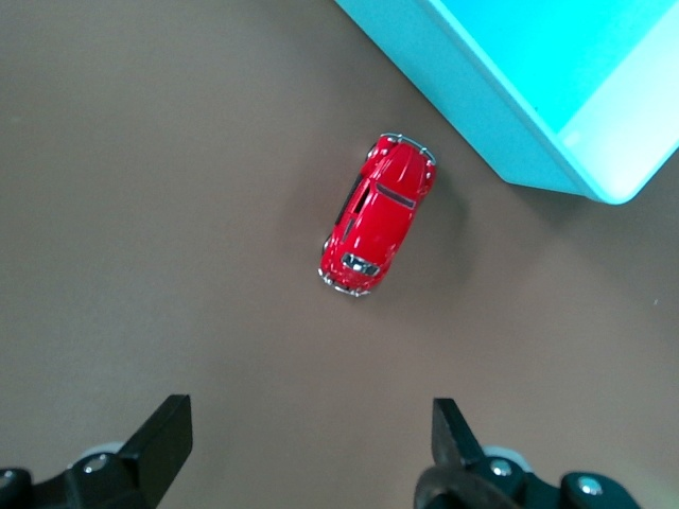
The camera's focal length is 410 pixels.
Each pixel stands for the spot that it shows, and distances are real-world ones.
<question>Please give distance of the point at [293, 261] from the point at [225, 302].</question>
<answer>5.5 cm</answer>
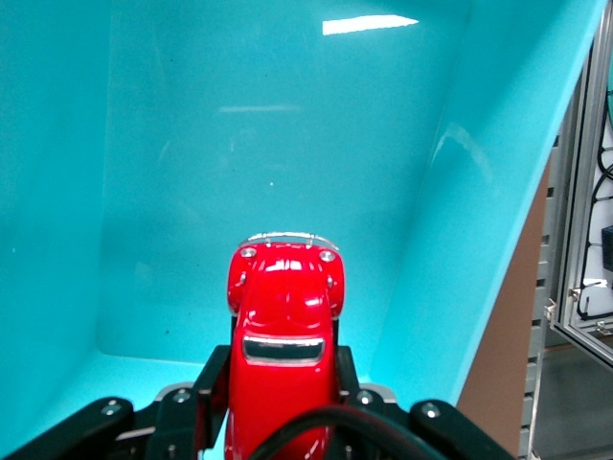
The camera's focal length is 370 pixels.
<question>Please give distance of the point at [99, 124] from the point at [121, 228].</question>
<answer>6.7 cm</answer>
